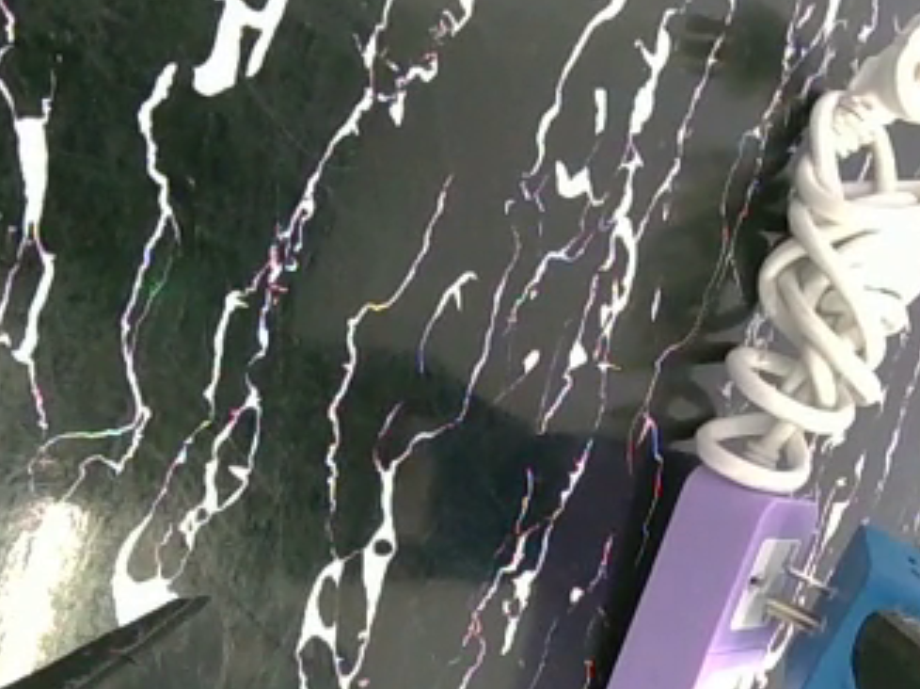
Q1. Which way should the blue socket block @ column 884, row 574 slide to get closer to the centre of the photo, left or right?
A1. left

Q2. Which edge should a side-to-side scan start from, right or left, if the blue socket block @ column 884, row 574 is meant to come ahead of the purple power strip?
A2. right

